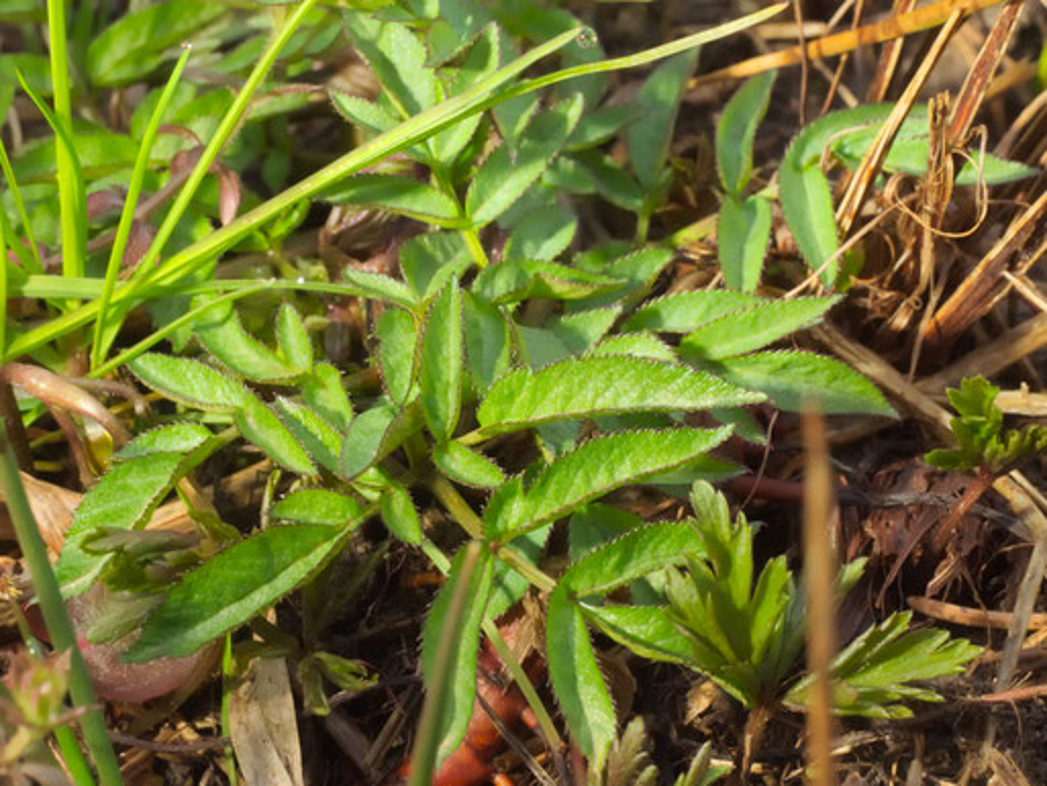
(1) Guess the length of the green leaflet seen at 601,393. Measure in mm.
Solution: 38 mm
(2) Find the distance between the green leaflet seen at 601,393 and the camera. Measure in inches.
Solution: 10.1 in
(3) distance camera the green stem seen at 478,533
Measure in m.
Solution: 0.270 m
